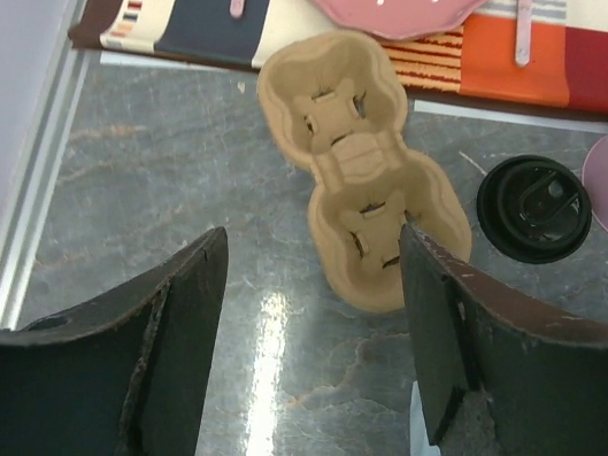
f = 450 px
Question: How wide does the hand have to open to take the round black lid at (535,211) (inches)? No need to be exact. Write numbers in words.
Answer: Three inches

